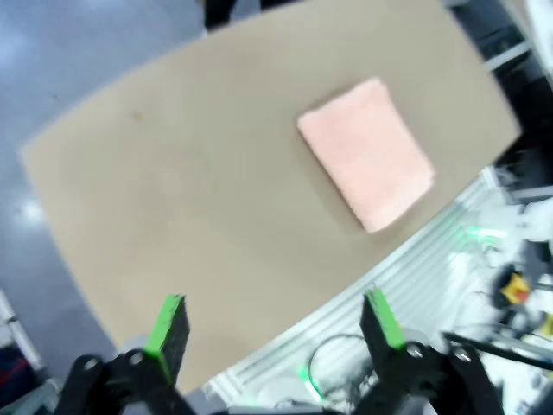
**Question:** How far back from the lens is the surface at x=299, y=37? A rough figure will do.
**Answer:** about 62 centimeters

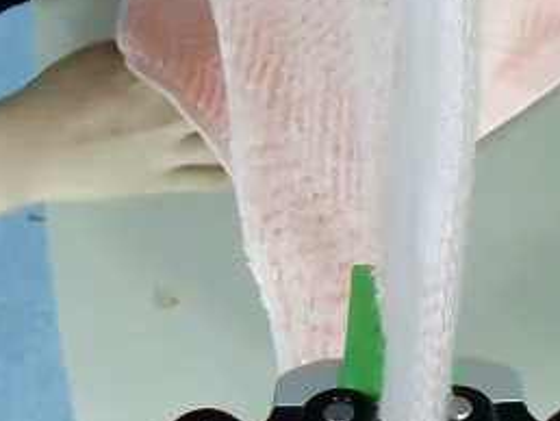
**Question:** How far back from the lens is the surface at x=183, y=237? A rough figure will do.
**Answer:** about 57 centimeters

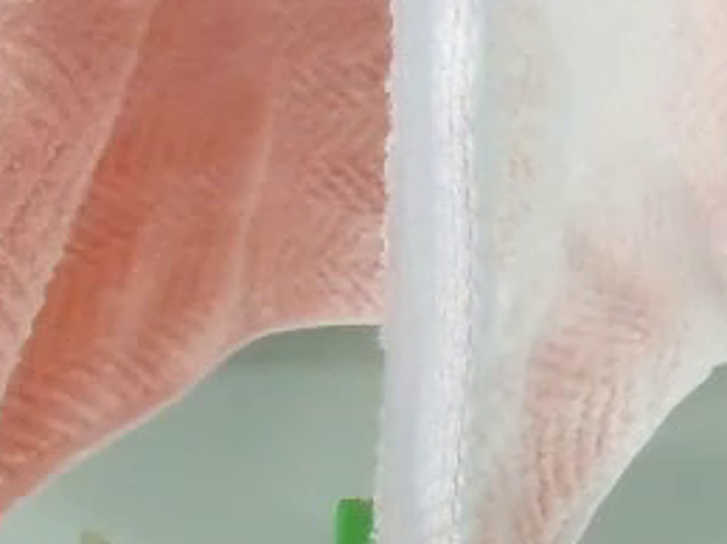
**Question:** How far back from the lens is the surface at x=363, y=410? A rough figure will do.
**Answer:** about 51 centimeters

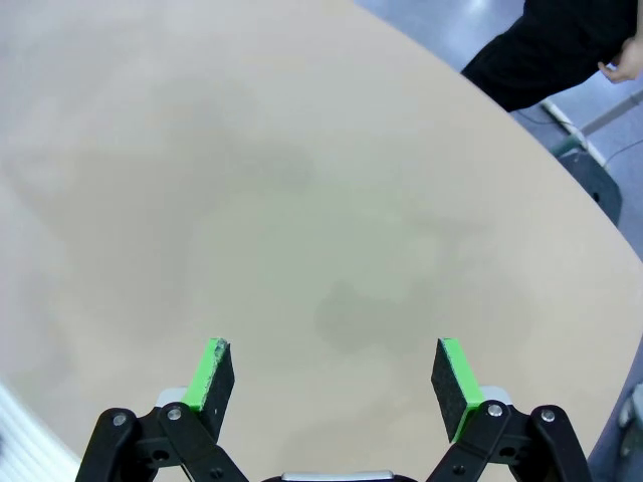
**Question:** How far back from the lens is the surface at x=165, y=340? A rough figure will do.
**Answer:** about 30 centimeters

